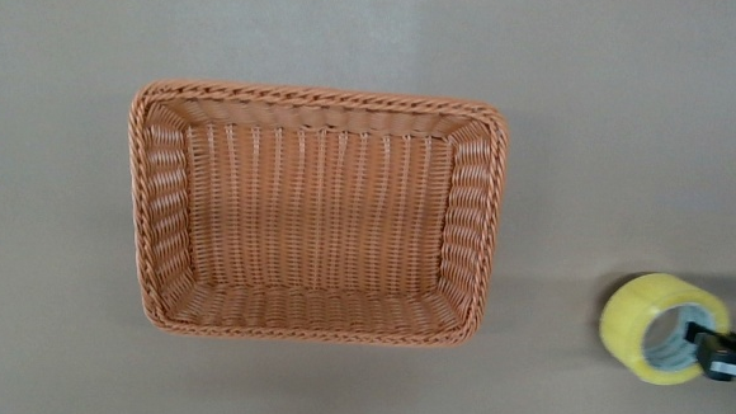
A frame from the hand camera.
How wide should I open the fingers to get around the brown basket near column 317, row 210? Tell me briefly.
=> Maybe 23.8 centimetres.
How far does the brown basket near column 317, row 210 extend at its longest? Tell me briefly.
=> around 34.3 centimetres
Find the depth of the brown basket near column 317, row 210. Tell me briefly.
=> 52.1 centimetres or so.
